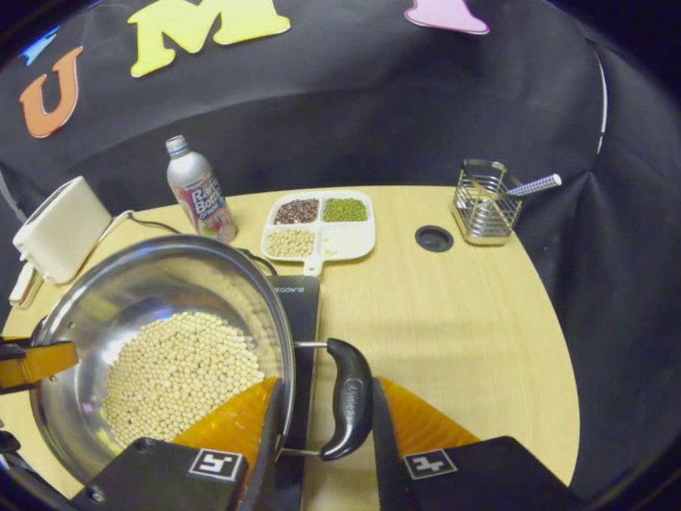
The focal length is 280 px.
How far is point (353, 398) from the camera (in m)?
0.130
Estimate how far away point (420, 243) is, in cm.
35.6
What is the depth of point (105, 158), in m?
0.491
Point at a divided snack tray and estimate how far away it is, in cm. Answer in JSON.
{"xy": [343, 240], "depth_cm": 36.6}
